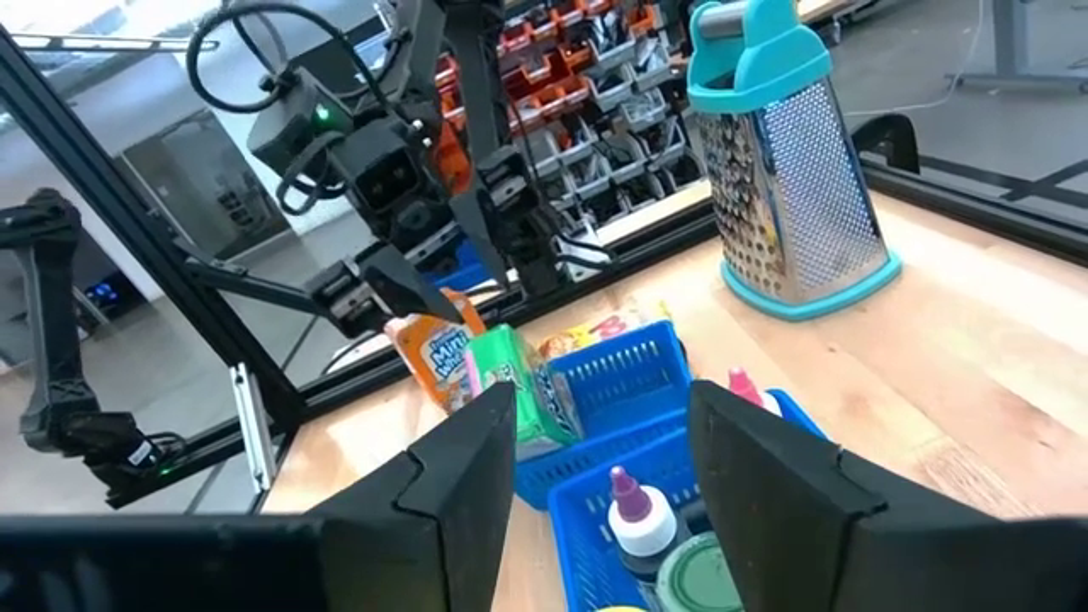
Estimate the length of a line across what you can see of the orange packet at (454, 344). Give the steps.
Actual span ~ 7.7 cm
Edge pixels: (411, 373), (483, 325)
Span in pixels = sqrt((483 - 411)**2 + (373 - 325)**2) = 87 px
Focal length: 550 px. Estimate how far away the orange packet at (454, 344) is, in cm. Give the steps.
Depth = focal length * actual span / span in pixels = 550 * 7.7 / 87 = 48.7 cm
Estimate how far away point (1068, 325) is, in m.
0.34
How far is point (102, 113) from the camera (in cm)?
430.1
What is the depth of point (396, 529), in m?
0.05
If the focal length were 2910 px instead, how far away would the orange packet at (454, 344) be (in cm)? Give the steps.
Depth = focal length * actual span / span in pixels = 2910 * 7.7 / 87 = 257.6 cm
